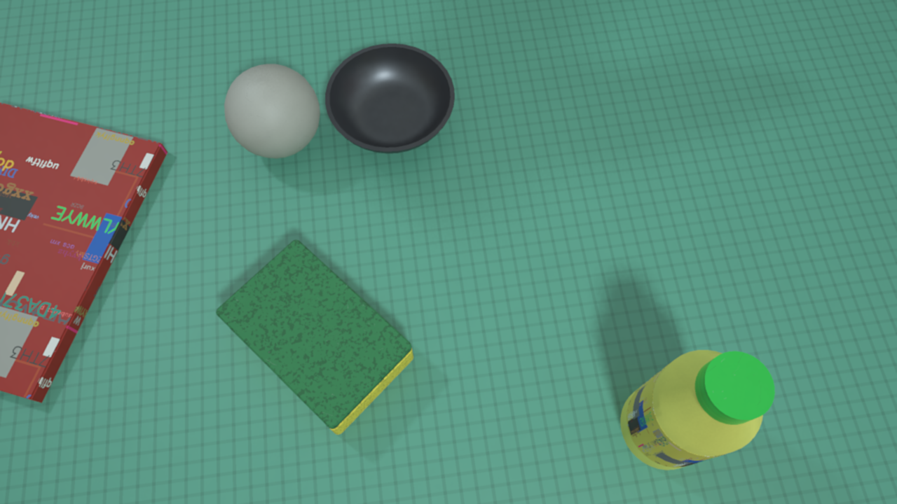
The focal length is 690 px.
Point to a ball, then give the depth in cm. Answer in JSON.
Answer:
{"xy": [272, 110], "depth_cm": 42.2}

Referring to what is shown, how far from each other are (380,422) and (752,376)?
206 mm

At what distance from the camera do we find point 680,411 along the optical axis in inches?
12.57

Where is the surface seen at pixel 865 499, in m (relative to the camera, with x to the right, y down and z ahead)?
(0.234, 0.139, 0.389)

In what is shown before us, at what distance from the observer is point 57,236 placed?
0.436 meters

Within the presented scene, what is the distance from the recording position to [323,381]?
385 mm

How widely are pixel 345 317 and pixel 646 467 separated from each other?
0.632 feet

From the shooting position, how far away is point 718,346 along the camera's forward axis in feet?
1.386

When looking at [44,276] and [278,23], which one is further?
[278,23]

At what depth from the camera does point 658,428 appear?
34.0cm

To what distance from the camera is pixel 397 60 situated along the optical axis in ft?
1.592

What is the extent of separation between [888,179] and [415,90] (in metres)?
0.329

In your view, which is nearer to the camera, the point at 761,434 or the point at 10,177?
the point at 761,434

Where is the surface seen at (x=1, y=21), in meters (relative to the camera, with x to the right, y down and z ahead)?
(-0.335, -0.173, 0.517)

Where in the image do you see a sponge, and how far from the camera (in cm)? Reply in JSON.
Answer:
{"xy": [317, 335], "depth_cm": 39.5}

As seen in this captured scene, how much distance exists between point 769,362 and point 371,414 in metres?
0.242

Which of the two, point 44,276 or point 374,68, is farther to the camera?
point 374,68

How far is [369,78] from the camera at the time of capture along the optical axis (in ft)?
1.599

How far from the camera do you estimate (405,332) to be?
42.5 cm
